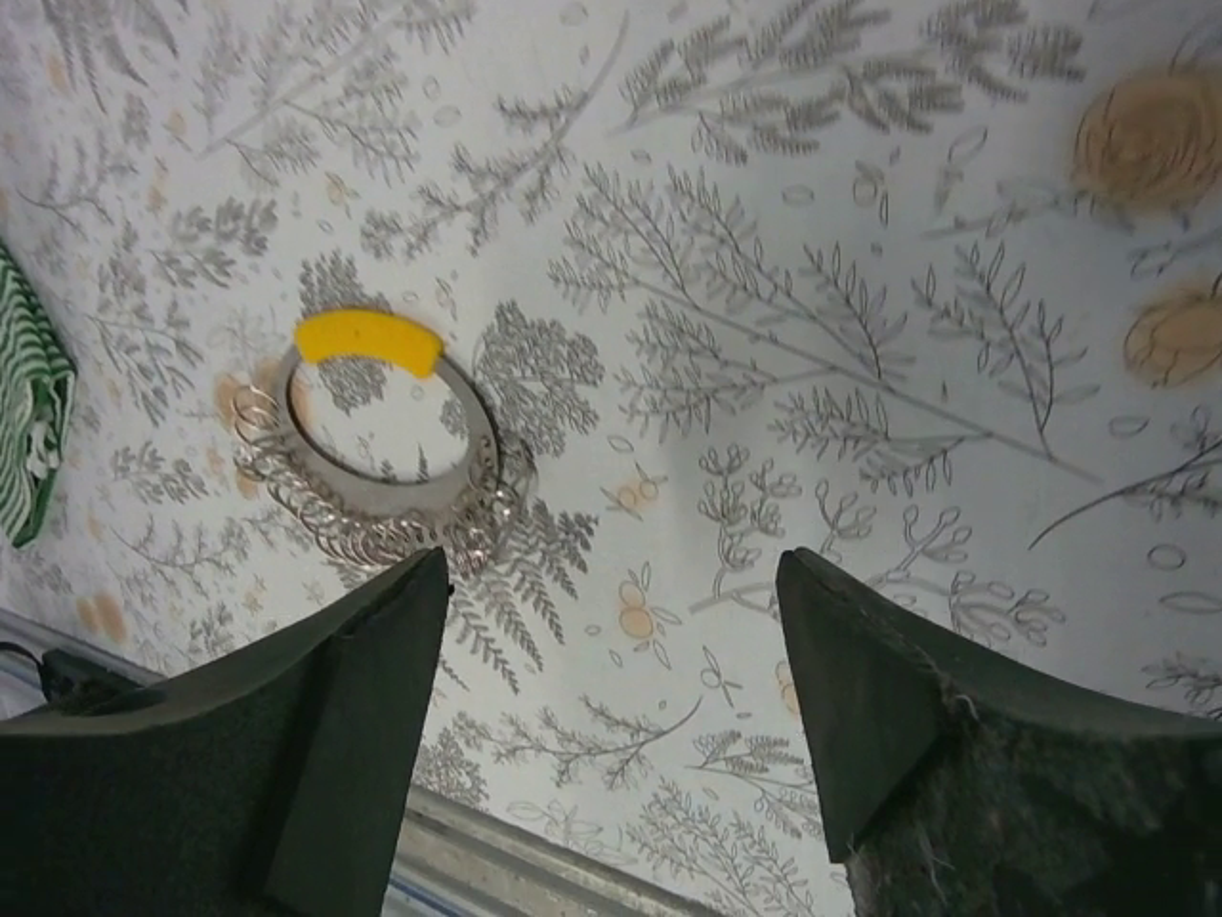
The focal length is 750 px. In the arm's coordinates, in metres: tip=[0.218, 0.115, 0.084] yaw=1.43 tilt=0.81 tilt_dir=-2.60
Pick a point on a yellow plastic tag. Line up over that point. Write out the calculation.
Yellow plastic tag: at (346, 333)
Where the gripper would land: (769, 471)
Offset right in the picture ≈ -0.172 m
Offset up in the picture ≈ 0.030 m
Picture right, in the arm's axes = (cos(yaw), sin(yaw)) = (cos(1.43), sin(1.43)) = (0.140, 0.990)
Picture up, in the arm's axes = (-sin(yaw), cos(yaw)) = (-0.990, 0.140)
Move = offset right · picture right + offset up · picture up = -0.172 · (0.140, 0.990) + 0.030 · (-0.990, 0.140) = (-0.054, -0.166) m
New position = tip + move = (0.218, 0.115) + (-0.054, -0.166) = (0.164, -0.051) m
Distance to move = √((-0.054)² + (-0.166)²) = 0.175 m
Already lined up (within 0.02 m)? 0.175 ≥ 0.02, so no
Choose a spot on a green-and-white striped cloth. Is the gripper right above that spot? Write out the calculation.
Green-and-white striped cloth: at (35, 367)
Where the gripper would land: (769, 471)
Offset right in the picture ≈ -0.427 m
Offset up in the picture ≈ 0.001 m
Picture right, in the arm's axes = (cos(yaw), sin(yaw)) = (cos(1.43), sin(1.43)) = (0.140, 0.990)
Picture up, in the arm's axes = (-sin(yaw), cos(yaw)) = (-0.990, 0.140)
Move = offset right · picture right + offset up · picture up = -0.427 · (0.140, 0.990) + 0.001 · (-0.990, 0.140) = (-0.061, -0.423) m
New position = tip + move = (0.218, 0.115) + (-0.061, -0.423) = (0.157, -0.308) m
Distance to move = √((-0.061)² + (-0.423)²) = 0.427 m
Lined up (within 0.02 m)? 0.427 ≥ 0.02, so no
